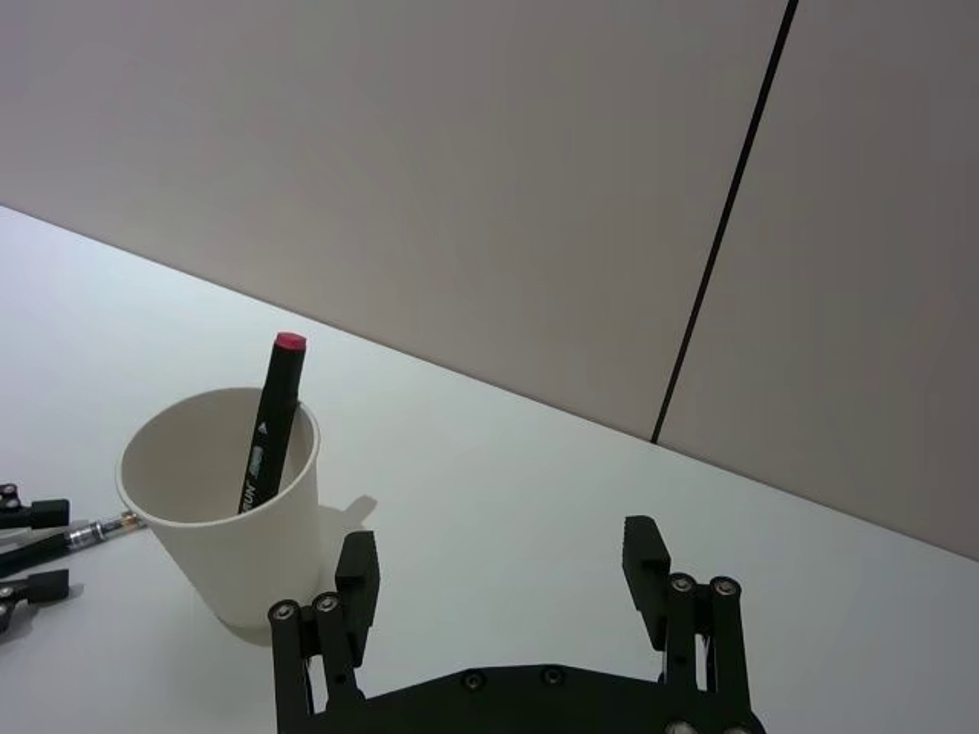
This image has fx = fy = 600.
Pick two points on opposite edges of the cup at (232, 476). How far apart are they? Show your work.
True size ≈ 12.4 cm
Opposite edges: (174, 405), (318, 580)
Size in the image = √((318 − 174)² + (580 − 405)²) = 227 px
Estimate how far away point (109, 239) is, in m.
0.650
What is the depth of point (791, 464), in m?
0.404
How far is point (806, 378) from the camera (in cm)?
36.3
